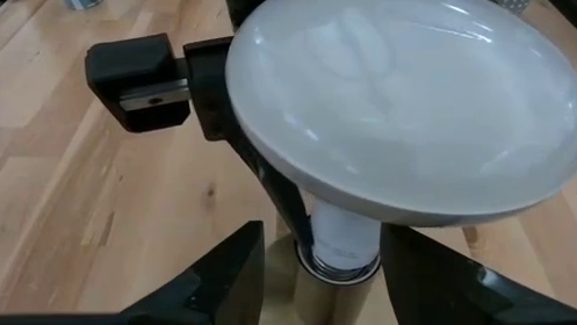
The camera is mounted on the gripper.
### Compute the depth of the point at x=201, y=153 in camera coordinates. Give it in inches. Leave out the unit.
12.0

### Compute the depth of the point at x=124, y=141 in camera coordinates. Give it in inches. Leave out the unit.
12.3

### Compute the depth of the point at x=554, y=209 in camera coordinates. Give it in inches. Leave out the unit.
10.7

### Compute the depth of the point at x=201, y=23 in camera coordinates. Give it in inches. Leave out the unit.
17.5

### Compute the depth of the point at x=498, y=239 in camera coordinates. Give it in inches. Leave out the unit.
10.0

